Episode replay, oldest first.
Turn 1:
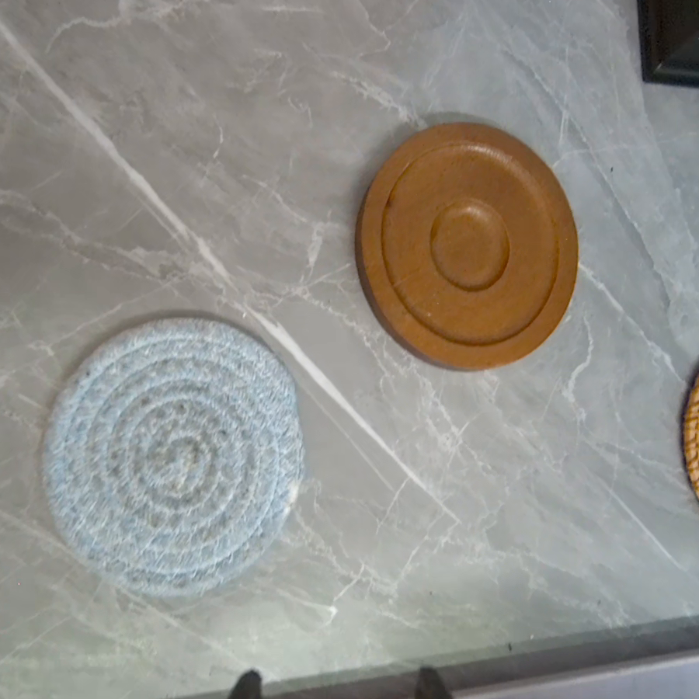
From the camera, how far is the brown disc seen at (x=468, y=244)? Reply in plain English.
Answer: From where the picture was taken, the brown disc seen at (x=468, y=244) is about 25.1 cm away.
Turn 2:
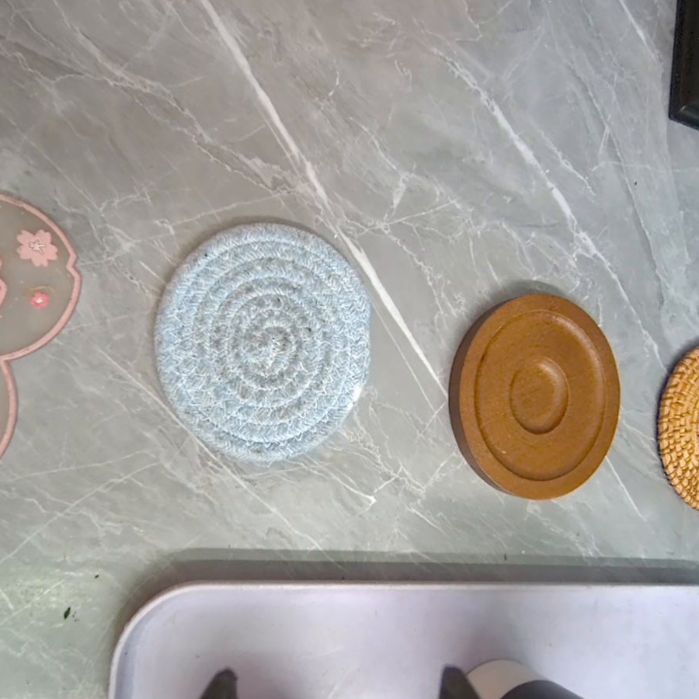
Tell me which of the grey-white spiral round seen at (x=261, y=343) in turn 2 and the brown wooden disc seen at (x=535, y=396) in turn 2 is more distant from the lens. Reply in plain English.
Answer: Looking at the grey-white spiral round seen at (x=261, y=343) in turn 2 and the brown wooden disc seen at (x=535, y=396) in turn 2, the one further back is the brown wooden disc.
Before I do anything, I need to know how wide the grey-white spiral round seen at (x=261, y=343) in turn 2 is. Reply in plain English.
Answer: A grasp on the grey-white spiral round seen at (x=261, y=343) in turn 2 requires a jaw opening of about 10.4 cm.
